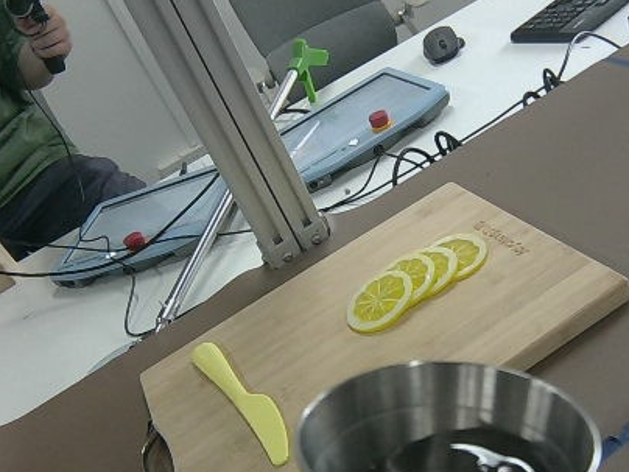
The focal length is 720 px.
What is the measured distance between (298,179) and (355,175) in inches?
14.41

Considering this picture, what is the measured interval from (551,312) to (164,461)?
30.1 centimetres

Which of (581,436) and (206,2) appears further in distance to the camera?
(206,2)

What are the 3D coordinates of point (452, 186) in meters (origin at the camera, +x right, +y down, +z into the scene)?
(0.126, -0.046, 0.661)

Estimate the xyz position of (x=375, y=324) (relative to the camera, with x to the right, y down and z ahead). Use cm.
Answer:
(4.6, 6.6, 53.4)

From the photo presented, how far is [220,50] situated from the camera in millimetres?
610

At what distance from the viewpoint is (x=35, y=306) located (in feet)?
3.716

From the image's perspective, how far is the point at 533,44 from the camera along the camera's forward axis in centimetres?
117.3

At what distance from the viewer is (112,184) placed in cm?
143.5

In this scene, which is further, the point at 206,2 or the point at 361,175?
the point at 361,175

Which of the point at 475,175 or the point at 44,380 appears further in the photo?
the point at 44,380

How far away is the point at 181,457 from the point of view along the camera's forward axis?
0.513 metres

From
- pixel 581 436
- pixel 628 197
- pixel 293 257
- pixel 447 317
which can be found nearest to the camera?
pixel 581 436

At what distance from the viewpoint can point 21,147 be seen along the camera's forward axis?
1499mm

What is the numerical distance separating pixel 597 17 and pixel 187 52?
30.40 inches

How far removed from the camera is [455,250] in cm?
56.7

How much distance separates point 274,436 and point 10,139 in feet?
3.958

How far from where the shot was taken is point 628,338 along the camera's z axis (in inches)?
17.50

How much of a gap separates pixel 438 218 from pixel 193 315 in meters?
0.248

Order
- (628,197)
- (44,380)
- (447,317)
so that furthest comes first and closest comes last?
(44,380), (628,197), (447,317)

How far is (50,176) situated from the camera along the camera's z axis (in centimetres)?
147.2

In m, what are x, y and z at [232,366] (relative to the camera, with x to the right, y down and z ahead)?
(-0.064, 0.103, 0.571)

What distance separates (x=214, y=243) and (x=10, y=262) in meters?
0.431
